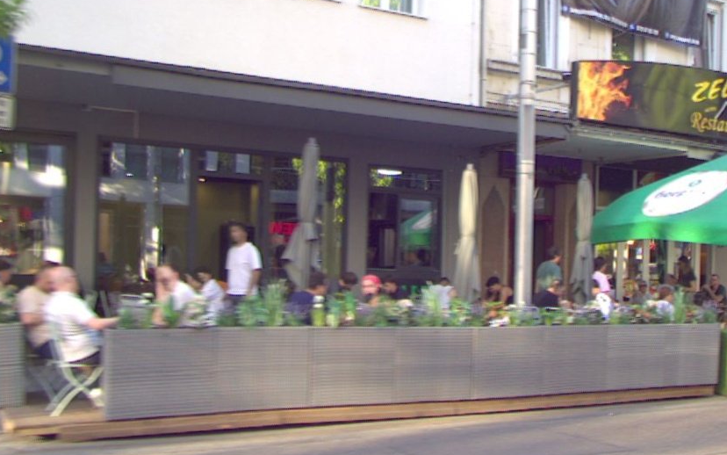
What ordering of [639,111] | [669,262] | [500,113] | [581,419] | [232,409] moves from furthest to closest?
[669,262] > [639,111] > [500,113] > [581,419] > [232,409]

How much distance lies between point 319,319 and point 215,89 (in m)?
3.88

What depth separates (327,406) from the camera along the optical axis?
845cm

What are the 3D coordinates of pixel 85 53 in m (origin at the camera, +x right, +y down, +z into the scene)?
(-3.26, -1.96, 10.41)

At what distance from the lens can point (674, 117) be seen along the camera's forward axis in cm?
1491

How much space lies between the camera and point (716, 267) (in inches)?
767

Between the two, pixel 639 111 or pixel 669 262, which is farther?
pixel 669 262

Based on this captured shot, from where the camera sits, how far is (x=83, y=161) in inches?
498

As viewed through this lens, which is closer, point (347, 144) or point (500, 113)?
point (500, 113)

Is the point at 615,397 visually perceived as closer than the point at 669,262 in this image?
Yes

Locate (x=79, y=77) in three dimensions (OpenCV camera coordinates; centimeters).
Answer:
(-355, -179, 1107)

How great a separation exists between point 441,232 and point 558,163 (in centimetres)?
284

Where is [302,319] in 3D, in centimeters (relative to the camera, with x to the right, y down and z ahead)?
(-60, 88, 856)

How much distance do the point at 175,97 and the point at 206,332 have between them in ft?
17.4

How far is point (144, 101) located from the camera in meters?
12.8

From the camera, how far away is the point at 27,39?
9900mm

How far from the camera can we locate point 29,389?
8734 mm

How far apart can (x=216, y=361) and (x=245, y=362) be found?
11.2 inches

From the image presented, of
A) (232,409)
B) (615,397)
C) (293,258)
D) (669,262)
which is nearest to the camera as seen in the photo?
(232,409)

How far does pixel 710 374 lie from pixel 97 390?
7771 millimetres

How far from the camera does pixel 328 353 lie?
8.44 metres

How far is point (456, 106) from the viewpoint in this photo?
12.8 metres

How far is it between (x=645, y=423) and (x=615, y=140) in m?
7.77
